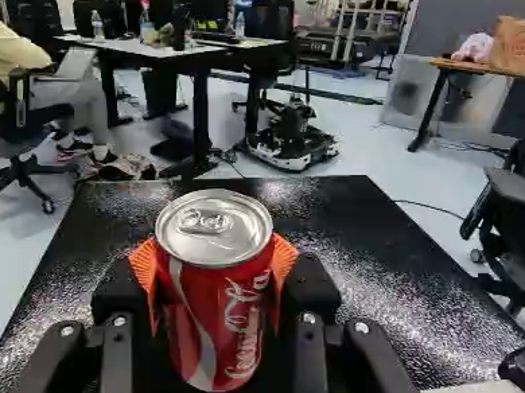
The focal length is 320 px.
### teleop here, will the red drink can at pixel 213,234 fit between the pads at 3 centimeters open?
Nope.

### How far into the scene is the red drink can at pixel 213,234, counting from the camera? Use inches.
About 5.8 inches from the camera.

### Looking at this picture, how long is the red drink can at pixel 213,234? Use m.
Looks like 0.113 meters.

